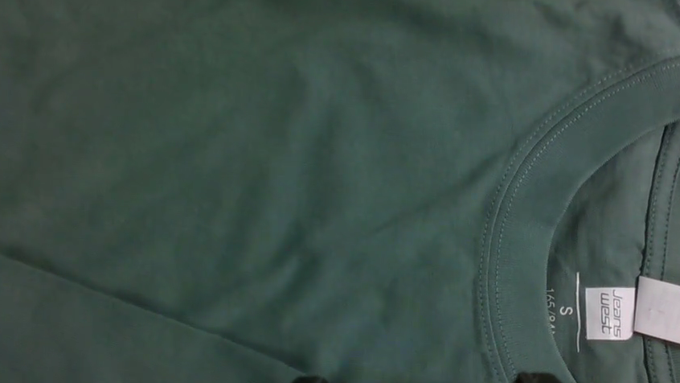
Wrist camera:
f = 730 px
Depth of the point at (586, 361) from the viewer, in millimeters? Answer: About 270 millimeters
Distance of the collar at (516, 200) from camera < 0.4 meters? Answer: Yes
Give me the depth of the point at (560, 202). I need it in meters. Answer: About 0.281 meters
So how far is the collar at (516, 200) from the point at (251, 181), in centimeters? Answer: About 10.3 centimeters
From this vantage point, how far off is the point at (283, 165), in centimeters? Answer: About 28.3 centimeters
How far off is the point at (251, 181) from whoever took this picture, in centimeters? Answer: About 28.2 centimeters
